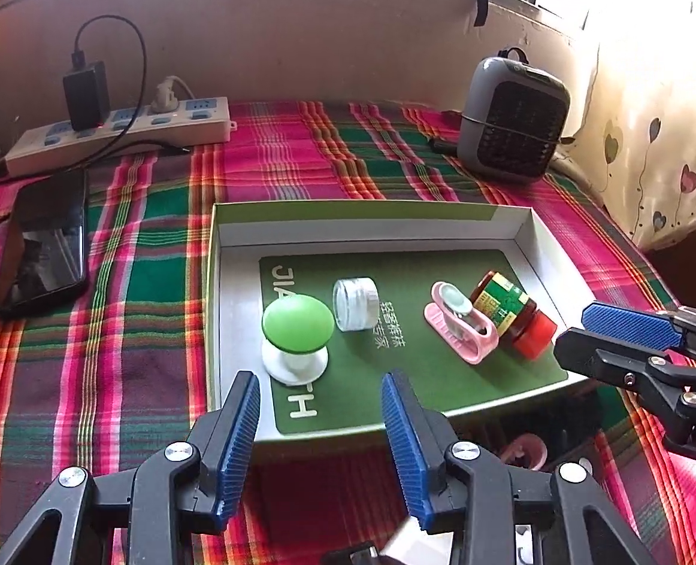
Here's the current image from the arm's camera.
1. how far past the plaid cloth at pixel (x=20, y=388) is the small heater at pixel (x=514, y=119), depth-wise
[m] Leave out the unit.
0.188
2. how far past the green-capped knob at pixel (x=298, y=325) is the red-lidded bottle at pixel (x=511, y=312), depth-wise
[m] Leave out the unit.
0.038
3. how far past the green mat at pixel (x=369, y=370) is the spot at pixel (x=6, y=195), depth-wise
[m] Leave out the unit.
0.048
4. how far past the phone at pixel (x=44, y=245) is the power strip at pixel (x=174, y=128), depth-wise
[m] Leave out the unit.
0.112
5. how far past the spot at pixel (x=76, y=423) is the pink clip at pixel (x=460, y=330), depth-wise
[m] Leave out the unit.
0.067
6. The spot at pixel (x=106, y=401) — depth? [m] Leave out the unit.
0.150
